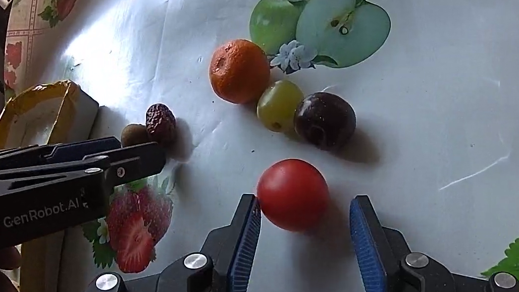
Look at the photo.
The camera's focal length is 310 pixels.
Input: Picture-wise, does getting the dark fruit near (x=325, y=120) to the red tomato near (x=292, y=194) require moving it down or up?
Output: down
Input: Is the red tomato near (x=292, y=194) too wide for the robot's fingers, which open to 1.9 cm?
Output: Yep.
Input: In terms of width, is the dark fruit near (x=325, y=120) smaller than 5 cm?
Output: Yep.
